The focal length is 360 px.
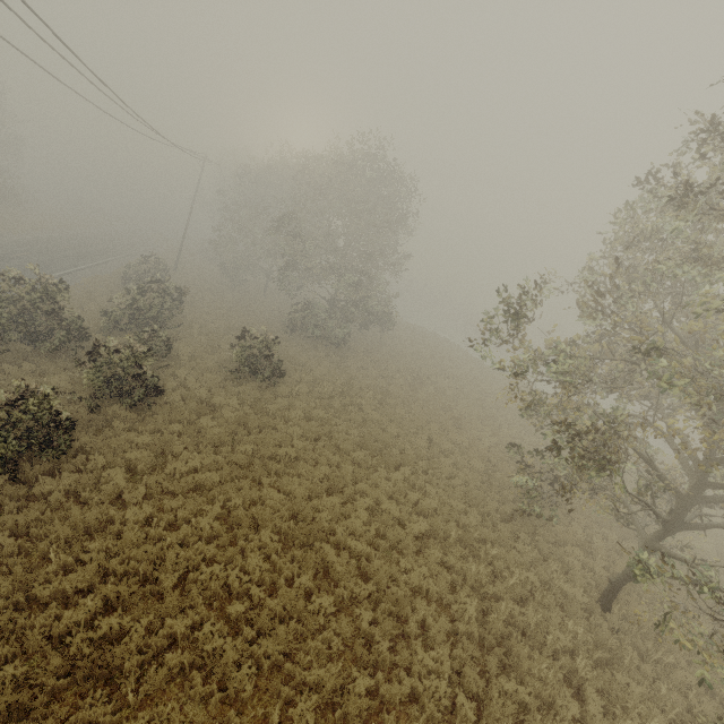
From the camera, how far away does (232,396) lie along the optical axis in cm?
1645

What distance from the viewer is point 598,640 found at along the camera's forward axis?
31.4ft

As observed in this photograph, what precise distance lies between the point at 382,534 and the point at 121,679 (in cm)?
705

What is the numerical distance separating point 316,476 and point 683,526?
35.0 ft

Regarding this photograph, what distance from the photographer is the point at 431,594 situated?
9.62m

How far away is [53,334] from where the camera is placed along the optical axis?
1533 cm

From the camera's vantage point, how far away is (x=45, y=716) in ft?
18.7

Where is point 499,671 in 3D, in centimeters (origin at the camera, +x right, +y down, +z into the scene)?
(308, 694, 812)

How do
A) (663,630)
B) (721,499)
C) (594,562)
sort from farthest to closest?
(594,562) → (721,499) → (663,630)

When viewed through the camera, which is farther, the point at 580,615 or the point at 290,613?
the point at 580,615

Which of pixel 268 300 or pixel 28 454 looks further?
pixel 268 300

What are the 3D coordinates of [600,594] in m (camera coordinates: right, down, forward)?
(7.64, 7.46, 11.62)

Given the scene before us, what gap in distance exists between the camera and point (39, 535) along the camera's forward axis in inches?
326

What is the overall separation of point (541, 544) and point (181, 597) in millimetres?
11295

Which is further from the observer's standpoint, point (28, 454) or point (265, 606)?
point (28, 454)

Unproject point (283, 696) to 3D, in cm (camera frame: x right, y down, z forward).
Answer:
(-143, 607, 658)

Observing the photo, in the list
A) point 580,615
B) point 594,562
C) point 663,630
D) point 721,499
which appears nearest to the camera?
point 663,630

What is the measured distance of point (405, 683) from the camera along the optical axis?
24.2 ft

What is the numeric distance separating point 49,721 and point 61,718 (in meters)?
0.29

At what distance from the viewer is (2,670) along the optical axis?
239 inches

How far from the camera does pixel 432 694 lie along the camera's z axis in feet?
24.6
